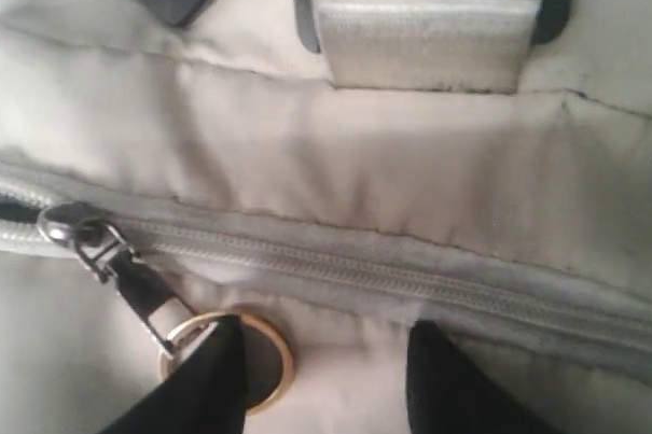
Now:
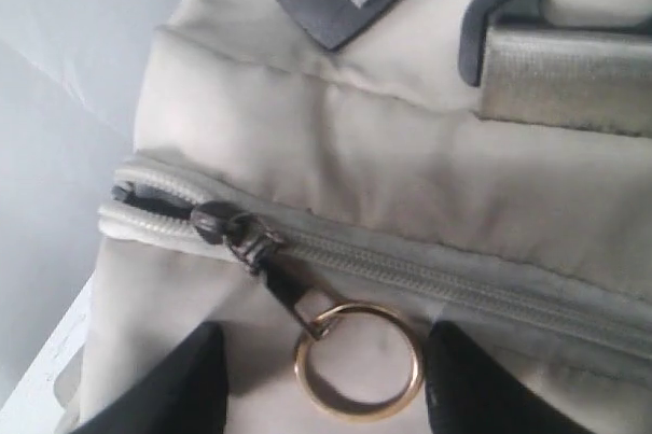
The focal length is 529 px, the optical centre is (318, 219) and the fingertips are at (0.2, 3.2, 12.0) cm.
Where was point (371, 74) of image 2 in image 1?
[223, 48]
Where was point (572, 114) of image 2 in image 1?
[421, 76]
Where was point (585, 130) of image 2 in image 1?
[437, 92]
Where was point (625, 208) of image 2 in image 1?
[485, 169]
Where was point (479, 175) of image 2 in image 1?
[341, 147]
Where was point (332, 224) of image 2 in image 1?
[201, 212]
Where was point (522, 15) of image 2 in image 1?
out of view
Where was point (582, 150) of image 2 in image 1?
[436, 113]
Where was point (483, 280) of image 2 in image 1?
[362, 257]
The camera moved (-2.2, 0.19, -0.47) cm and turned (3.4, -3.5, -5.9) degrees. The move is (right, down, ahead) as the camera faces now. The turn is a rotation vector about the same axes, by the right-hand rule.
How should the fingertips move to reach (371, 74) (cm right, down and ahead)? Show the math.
Match in image 1: (223, 48)
Lens distortion: small
Corrected for the turn = (223, 48) rotated by (-3.4, 3.5, 5.9) degrees = (273, 76)
Parallax in x = 273 - 371 = -98 px
Pixels from centre = 273 - 318 = -45 px
Depth = (focal length * move right - pixels from centre * move ahead) / parallax = (529 * (-2.2) - (-45) * (-0.47)) / (-98) = (-1163.8 - 21.15) / (-98) = -1184.95 / (-98) = 12.1 cm
Right of the camera = (x - centre x) * depth / focal length = (371 - 318) * 12.1 / 529 = 1.2 cm
Down from the camera = (y - centre y) * depth / focal length = (74 - 219) * 12.1 / 529 = -3.3 cm
Offset = (right, down, depth) - fingertips = (1.2, -3.3, 12.1) - (0.2, 3.2, 12.0) = (1.0, -6.5, 0.1) cm
Is that point where the fingertips would close? no
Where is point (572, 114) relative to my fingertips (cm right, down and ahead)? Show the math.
Match in image 1: (421, 76)
Lens distortion: small
Corrected for the turn = (421, 76) rotated by (-3.4, 3.5, 5.9) degrees = (466, 120)
Parallax in x = 466 - 572 = -106 px
Pixels from centre = 466 - 318 = 148 px
Depth = (focal length * move right - pixels from centre * move ahead) / parallax = (529 * (-2.2) - 148 * (-0.47)) / (-106) = (-1163.8 - (-69.56)) / (-106) = -1094.24 / (-106) = 10.3 cm
Right of the camera = (x - centre x) * depth / focal length = (572 - 318) * 10.3 / 529 = 4.9 cm
Down from the camera = (y - centre y) * depth / focal length = (114 - 219) * 10.3 / 529 = -2.0 cm
Offset = (right, down, depth) - fingertips = (4.9, -2.0, 10.3) - (0.2, 3.2, 12.0) = (4.7, -5.2, -1.7) cm
Is that point where the fingertips would close? no
